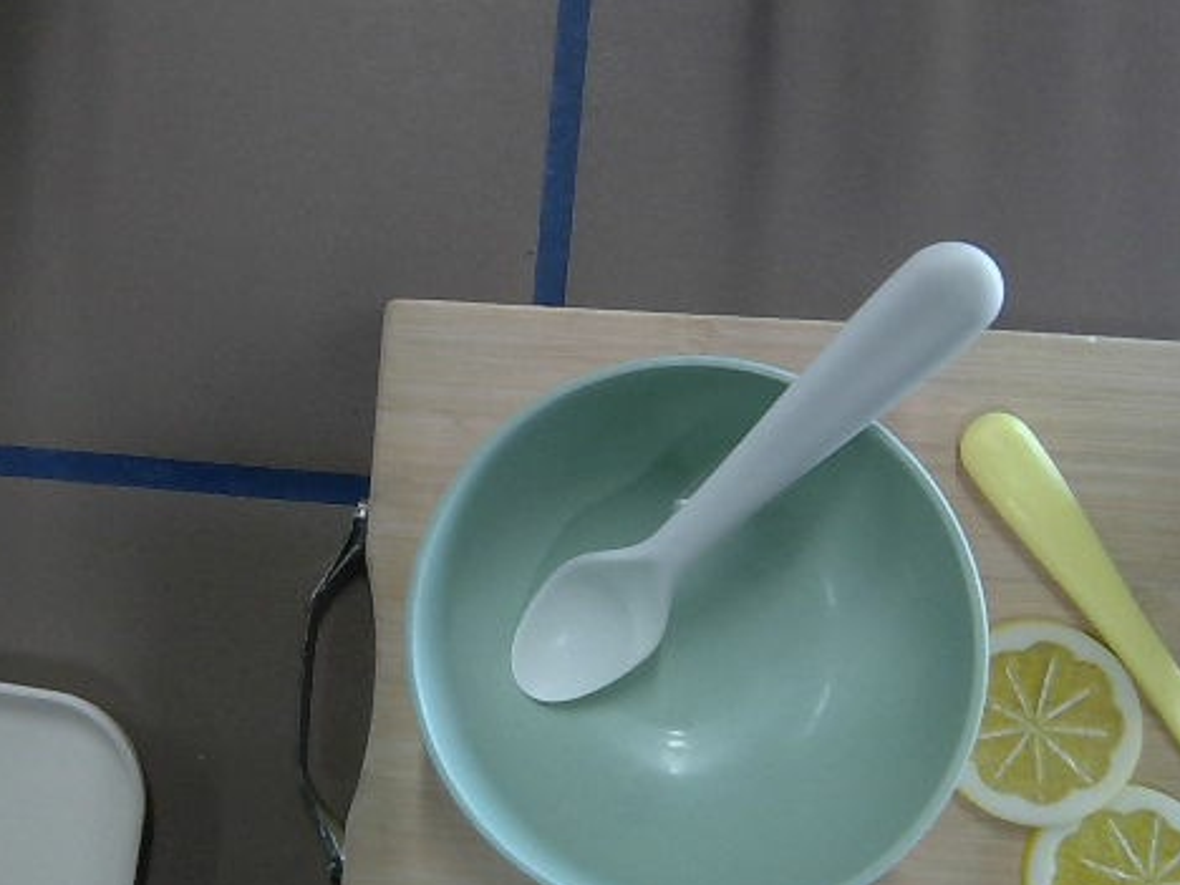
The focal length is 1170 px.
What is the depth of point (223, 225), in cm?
38.0
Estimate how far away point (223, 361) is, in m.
0.38
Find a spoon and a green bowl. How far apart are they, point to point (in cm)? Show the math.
Spoon: at (598, 613), depth ≈ 31.4 cm
Green bowl: at (755, 772), depth ≈ 31.1 cm
Offset across the image ≈ 5.9 cm
Depth offset = 31.4 - 31.1 = 0.3 cm
Straight-line distance = sqrt(offset across the image^2 + depth offset^2) = sqrt(5.9^2 + 0.3^2) = 5.9 cm
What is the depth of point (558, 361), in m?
0.35
